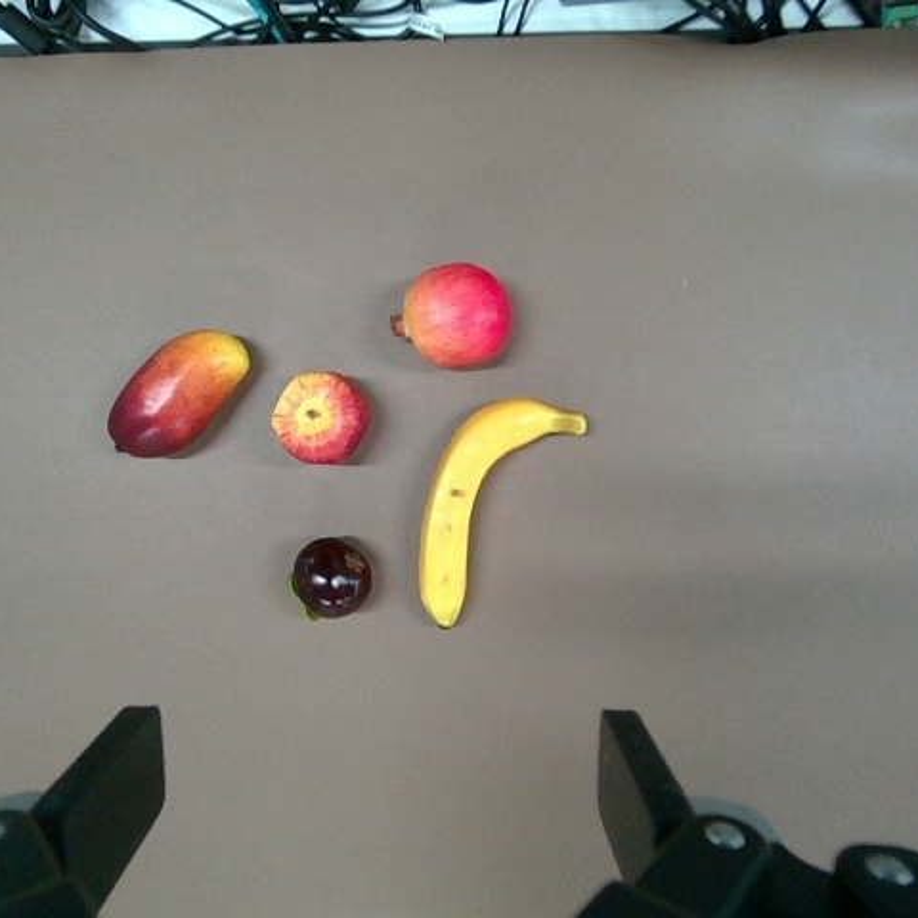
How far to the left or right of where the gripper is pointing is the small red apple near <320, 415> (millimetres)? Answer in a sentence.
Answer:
The side offset from the fingertips to the small red apple near <320, 415> works out to 66mm to the left.
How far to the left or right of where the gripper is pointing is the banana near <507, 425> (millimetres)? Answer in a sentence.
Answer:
The side offset from the fingertips to the banana near <507, 425> works out to 69mm to the right.
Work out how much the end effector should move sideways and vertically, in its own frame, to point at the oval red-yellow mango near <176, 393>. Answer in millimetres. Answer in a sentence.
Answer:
The alignment correction needed for the oval red-yellow mango near <176, 393> in the gripper's own frame is 173mm to the left and 83mm up.
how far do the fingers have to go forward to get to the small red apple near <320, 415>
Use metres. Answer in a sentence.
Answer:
Only counting the approach direction, the small red apple near <320, 415> is forward of the fingertip plane by 0.369m.
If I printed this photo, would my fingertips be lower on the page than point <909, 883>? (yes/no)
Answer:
No.
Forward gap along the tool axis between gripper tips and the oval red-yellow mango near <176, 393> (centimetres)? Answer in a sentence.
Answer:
In the pointing direction, the distance still to close between the jaws and the oval red-yellow mango near <176, 393> is 38.5cm.
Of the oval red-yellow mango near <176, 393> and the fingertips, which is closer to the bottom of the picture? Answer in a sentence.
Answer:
The fingertips are nearer the bottom of the picture than the oval red-yellow mango near <176, 393>.
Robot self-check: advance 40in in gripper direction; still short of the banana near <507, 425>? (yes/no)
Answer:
No.
